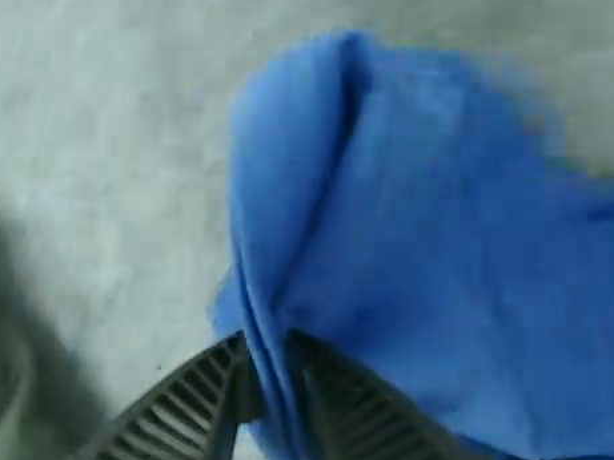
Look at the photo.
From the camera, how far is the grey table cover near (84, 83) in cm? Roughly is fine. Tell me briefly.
Approximately 24 centimetres.

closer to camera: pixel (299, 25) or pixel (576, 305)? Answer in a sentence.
Pixel (576, 305) sits closer.

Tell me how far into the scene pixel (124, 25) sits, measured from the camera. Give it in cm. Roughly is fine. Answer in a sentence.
I'd say 23 centimetres.

